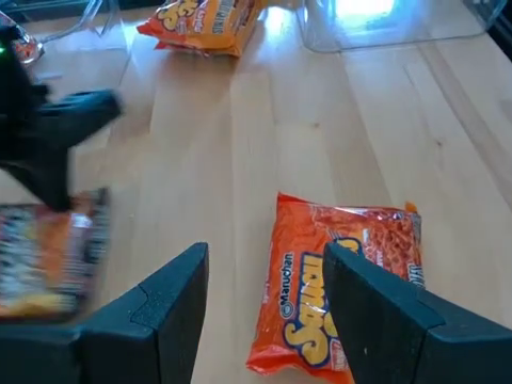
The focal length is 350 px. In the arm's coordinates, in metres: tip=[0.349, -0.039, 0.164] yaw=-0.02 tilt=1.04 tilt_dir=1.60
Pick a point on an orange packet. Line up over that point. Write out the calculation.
Orange packet: pixel (307, 303)
Where the gripper would land: (268, 366)
Offset right in the picture ~ 0.029 m
Offset up in the picture ~ 0.037 m
Picture right, in the arm's axes = (cos(yaw), sin(yaw)) = (cos(-0.02), sin(-0.02)) = (1.000, -0.020)
Picture up, in the arm's axes = (-sin(yaw), cos(yaw)) = (0.020, 1.000)
Move = offset right * picture right + offset up * picture up = 0.029 * (1.000, -0.020) + 0.037 * (0.020, 1.000) = (0.030, 0.036) m
Goal = tip + move = (0.349, -0.039) + (0.030, 0.036) = (0.379, -0.003) m
Length of the move = sqrt(0.030**2 + 0.036**2) = 0.047 m
Lined up before moving (within 0.02 m)? 0.047 >= 0.02, so no
